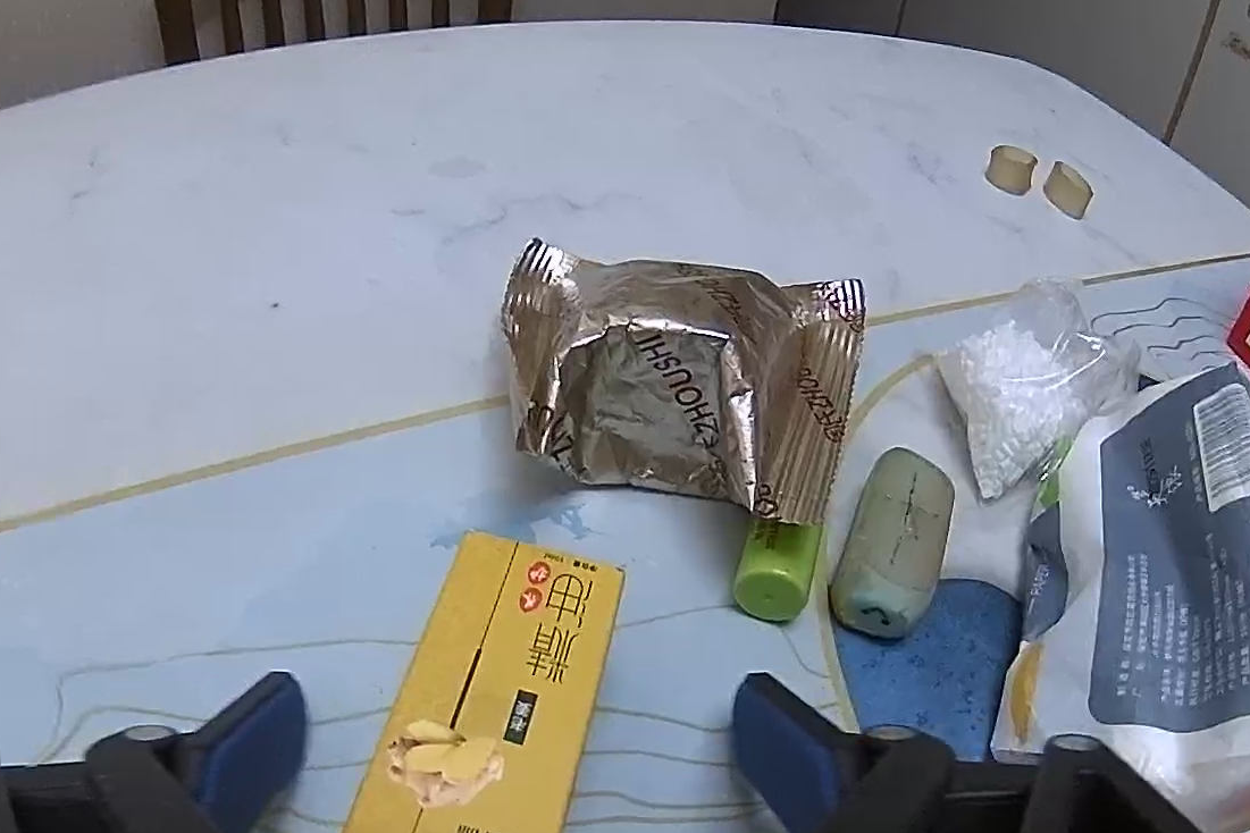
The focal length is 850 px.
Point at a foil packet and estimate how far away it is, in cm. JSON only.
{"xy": [695, 380], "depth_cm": 17.8}
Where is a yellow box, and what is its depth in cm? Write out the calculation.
Position in the image: (455, 821)
Edges: (383, 731), (571, 785)
Size in pixels = √((571 - 383)² + (785 - 731)²) = 196 px
Real size ≈ 3.0 cm
Depth = focal length · real size / size in pixels = 850 · 3.0 / 196 = 13.0 cm
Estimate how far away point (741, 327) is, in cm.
18.2
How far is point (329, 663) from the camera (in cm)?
17.2
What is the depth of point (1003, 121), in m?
0.428
